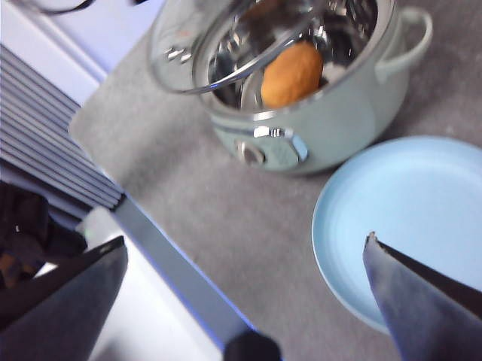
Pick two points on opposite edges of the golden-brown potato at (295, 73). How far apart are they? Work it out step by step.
Real size ≈ 8.4 cm
Endpoints: (261, 96), (321, 57)
Apparent size = √((321 - 261)² + (96 - 57)²) = 72 px
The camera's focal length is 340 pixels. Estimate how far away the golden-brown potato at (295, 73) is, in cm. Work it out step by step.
Depth = focal length × real size / apparent size = 340 × 8.4 / 72 = 39.7 cm
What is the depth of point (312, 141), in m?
0.361
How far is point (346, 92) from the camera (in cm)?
32.4
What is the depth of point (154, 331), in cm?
43.1
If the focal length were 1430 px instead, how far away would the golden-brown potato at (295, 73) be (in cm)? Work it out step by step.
Depth = focal length × real size / apparent size = 1430 × 8.4 / 72 = 166.8 cm
